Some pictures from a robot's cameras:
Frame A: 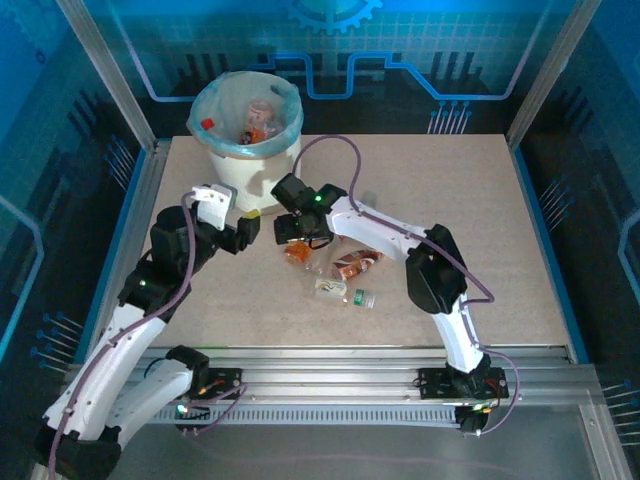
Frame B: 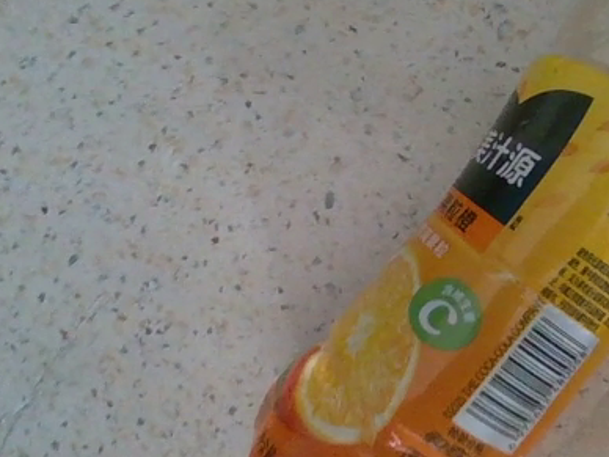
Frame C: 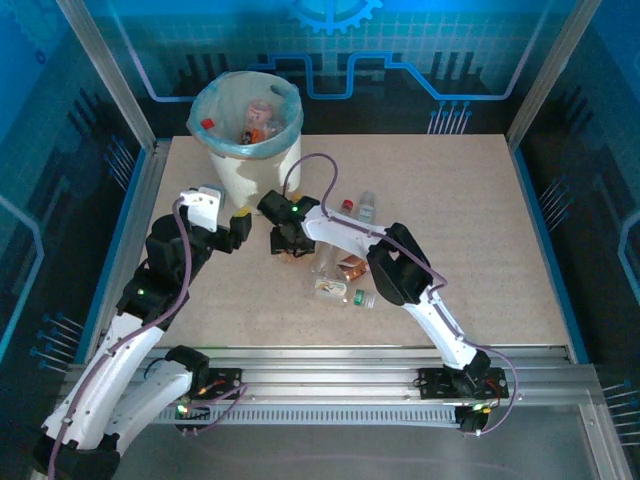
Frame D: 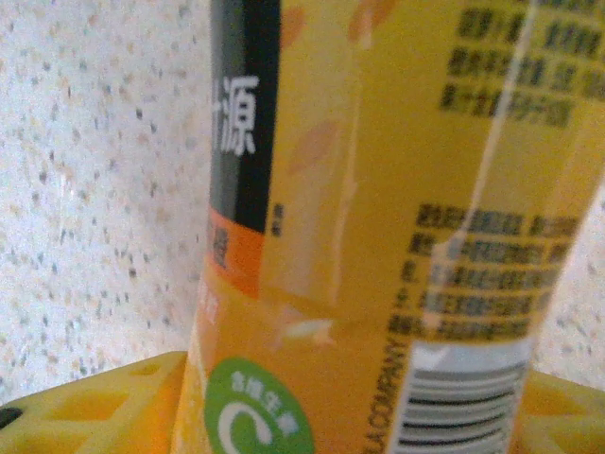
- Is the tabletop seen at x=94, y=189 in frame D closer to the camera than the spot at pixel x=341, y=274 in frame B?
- yes
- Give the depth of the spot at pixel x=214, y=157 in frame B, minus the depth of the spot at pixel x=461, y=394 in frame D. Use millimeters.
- 158 millimetres
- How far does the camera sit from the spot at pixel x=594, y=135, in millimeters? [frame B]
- 119 millimetres
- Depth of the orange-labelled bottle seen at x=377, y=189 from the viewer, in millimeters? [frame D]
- 47 millimetres
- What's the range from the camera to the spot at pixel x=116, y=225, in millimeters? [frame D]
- 107 millimetres
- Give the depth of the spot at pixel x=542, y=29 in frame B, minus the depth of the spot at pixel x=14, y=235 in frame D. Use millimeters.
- 66 millimetres
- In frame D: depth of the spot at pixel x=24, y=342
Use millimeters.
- 120 millimetres
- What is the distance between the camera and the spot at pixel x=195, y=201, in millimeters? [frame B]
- 212 millimetres
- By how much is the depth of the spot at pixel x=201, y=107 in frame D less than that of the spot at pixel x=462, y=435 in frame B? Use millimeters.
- 31 millimetres
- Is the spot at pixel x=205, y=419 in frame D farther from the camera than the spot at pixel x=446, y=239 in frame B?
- no
